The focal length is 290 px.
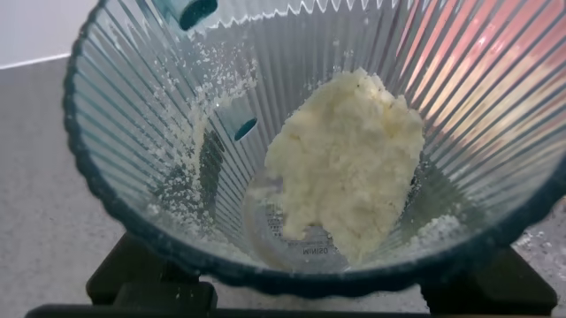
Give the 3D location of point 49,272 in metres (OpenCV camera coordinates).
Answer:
(-0.233, 0.117, 0.289)

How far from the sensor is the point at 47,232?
30.4cm

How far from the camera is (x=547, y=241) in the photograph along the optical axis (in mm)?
195

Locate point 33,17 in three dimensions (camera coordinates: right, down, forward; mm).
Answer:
(-268, -155, 311)

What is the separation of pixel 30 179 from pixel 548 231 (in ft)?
1.634

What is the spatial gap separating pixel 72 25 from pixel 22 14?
4.5 centimetres

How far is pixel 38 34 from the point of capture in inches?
13.21

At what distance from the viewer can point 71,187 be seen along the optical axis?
0.314 metres

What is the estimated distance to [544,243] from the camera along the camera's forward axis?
0.195 meters

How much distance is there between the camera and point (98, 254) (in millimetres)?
281

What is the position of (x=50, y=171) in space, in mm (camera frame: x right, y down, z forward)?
(-263, 16, 328)

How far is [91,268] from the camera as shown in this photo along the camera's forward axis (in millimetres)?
278

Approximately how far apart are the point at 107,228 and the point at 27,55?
27.1 centimetres

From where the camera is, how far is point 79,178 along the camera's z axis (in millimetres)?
315

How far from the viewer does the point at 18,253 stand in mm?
305
